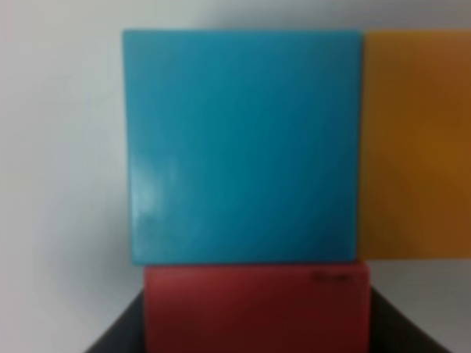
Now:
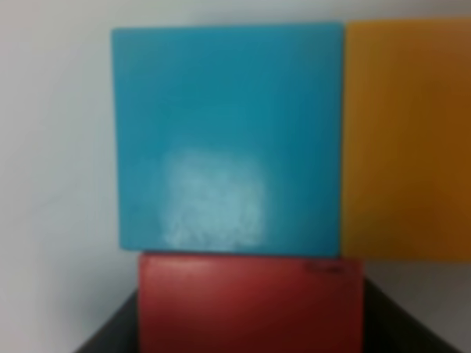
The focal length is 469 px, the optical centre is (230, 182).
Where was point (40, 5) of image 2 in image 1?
out of view
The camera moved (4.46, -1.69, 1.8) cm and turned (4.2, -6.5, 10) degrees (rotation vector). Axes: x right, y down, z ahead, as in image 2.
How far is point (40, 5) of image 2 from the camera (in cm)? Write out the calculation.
In image 1: out of view, so can't triangulate
Depth ≈ 11.9 cm
